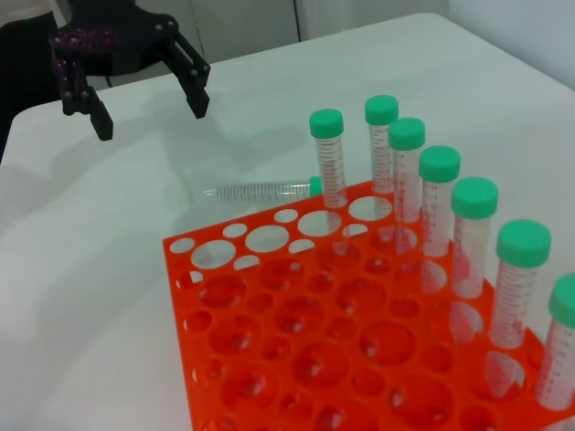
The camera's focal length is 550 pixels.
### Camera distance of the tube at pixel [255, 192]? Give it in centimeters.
51.7 centimeters

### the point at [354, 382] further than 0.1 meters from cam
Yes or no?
yes

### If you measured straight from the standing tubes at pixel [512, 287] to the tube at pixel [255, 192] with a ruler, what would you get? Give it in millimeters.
304 millimeters

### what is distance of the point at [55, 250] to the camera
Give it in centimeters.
48.7 centimeters

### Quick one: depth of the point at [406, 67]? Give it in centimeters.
68.9 centimeters

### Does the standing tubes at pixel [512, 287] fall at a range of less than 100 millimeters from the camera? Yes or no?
no

